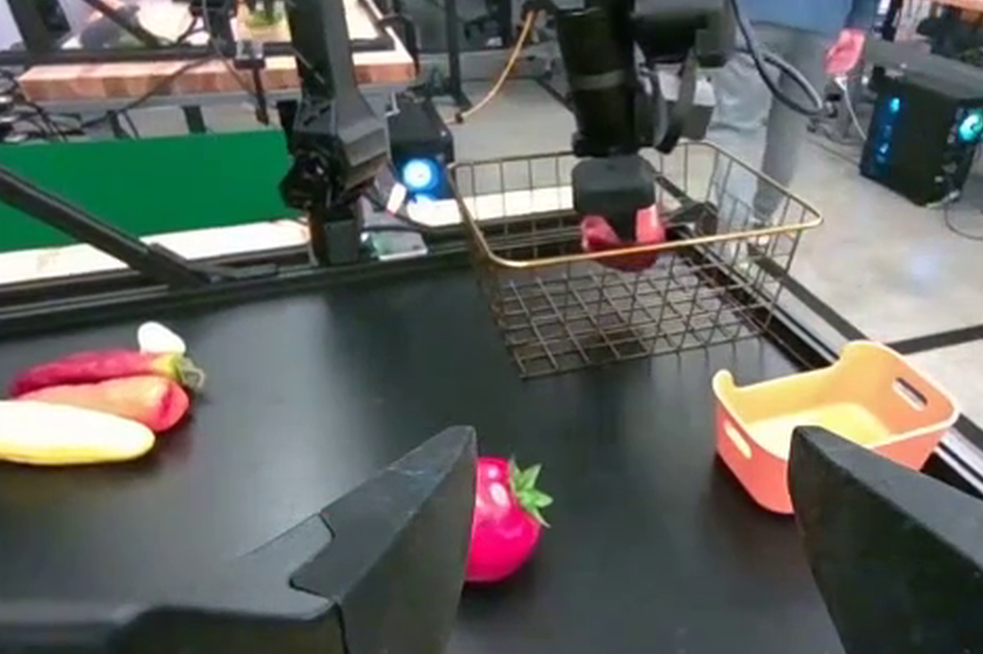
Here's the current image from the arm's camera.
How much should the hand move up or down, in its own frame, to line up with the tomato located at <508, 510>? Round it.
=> 0.16m down
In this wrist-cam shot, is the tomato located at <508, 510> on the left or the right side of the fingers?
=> left
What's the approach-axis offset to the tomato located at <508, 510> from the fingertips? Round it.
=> 0.22m
